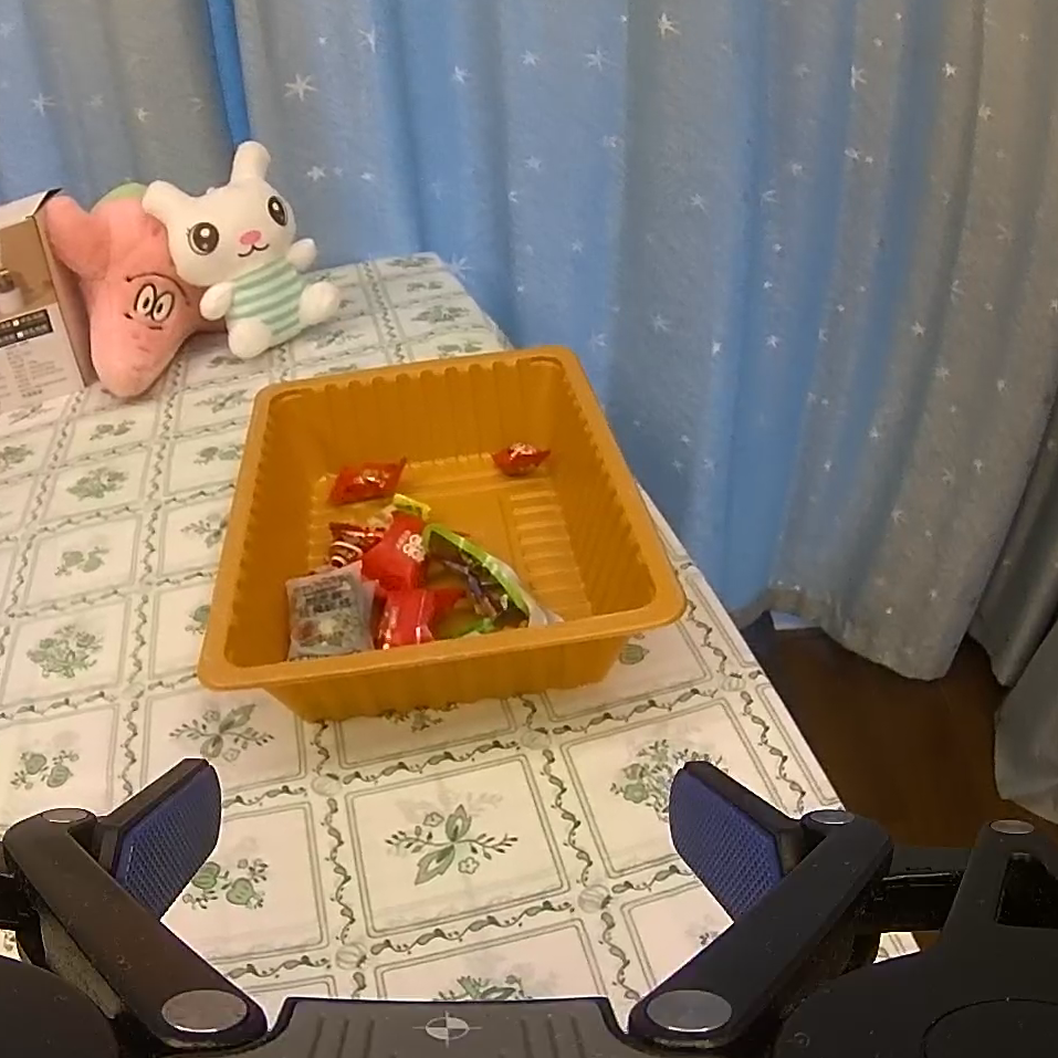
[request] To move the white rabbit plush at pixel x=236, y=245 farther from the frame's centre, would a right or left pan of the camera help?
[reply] right
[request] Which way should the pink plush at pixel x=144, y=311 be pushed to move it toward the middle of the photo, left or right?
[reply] right
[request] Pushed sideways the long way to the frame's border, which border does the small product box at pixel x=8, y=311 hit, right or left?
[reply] right
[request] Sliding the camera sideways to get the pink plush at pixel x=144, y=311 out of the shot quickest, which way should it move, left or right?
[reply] right
